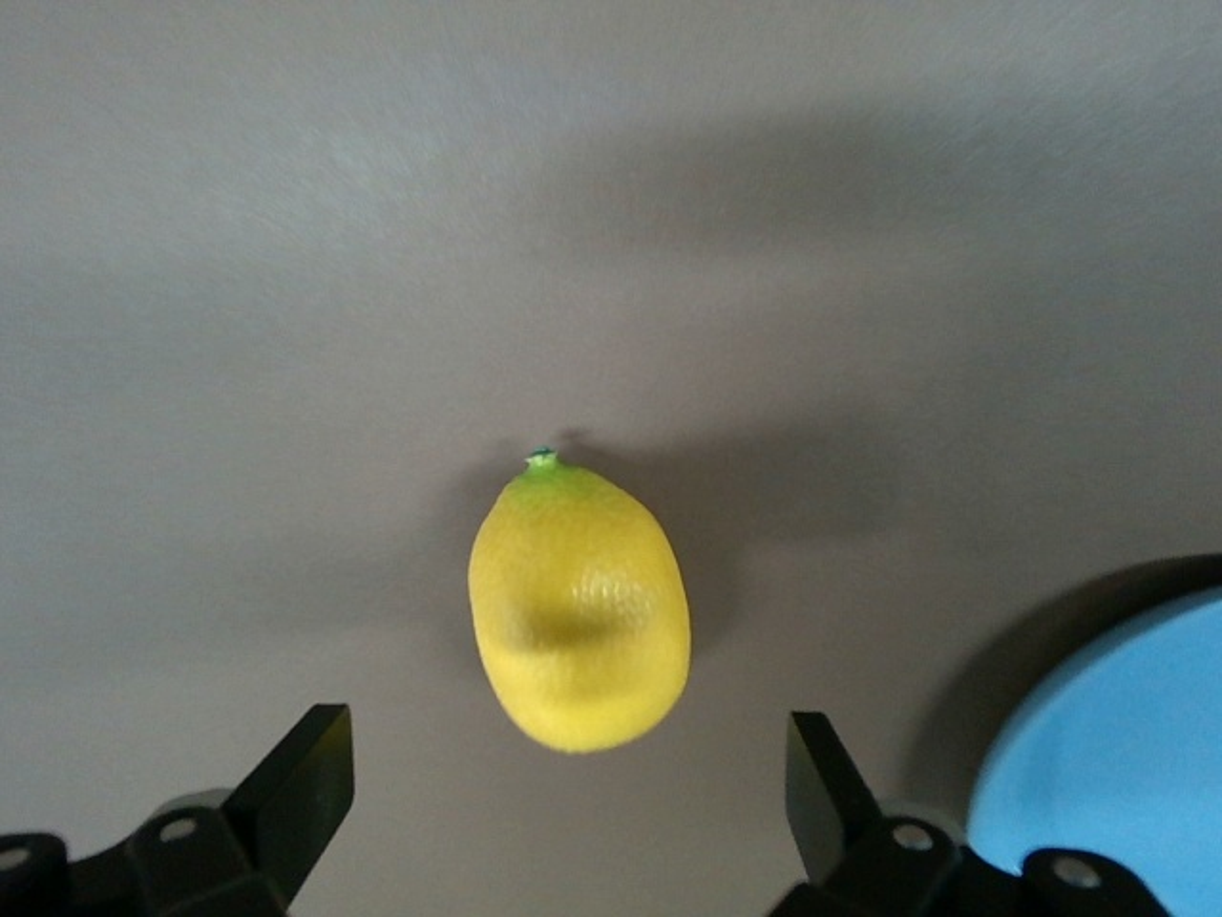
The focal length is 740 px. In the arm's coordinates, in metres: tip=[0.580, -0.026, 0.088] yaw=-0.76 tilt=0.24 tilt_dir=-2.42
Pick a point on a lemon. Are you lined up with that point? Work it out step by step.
Lemon: pixel (579, 602)
Where the gripper would land: (579, 667)
Error right in the picture: about 0.000 m
Error up in the picture: about 0.017 m
Picture right, in the arm's axes = (cos(yaw), sin(yaw)) = (cos(-0.76), sin(-0.76)) = (0.725, -0.689)
Picture up, in the arm's axes = (-sin(yaw), cos(yaw)) = (0.689, 0.725)
Move = error right * picture right + error up * picture up = 0.000 * (0.725, -0.689) + 0.017 * (0.689, 0.725) = (0.012, 0.012) m
Target = tip + move = (0.580, -0.026) + (0.012, 0.012) = (0.592, -0.014) m
Length of the move = sqrt(0.012^2 + 0.012^2) = 0.017 m
Lined up (within 0.02 m)? 0.017 < 0.02, so yes
